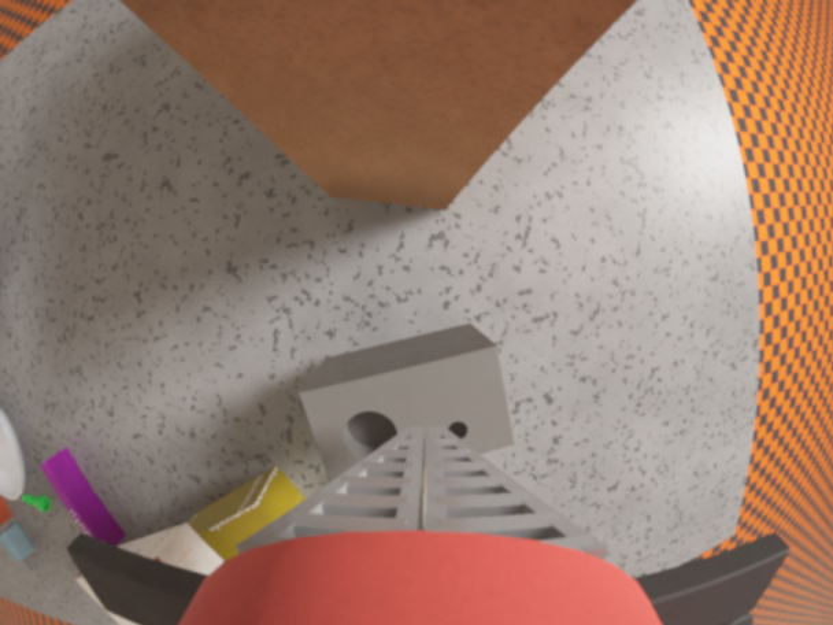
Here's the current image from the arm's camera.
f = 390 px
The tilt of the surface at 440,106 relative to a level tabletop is 90 deg.
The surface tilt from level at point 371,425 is 0 deg.
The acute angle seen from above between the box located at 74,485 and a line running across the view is 62 deg.
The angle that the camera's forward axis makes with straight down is 7 deg.
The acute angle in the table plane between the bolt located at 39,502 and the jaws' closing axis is 3 deg.
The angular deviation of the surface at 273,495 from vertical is 0 deg.
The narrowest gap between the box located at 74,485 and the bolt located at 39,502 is 5.5 cm.
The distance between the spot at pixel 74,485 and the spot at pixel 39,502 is 6.8 cm.
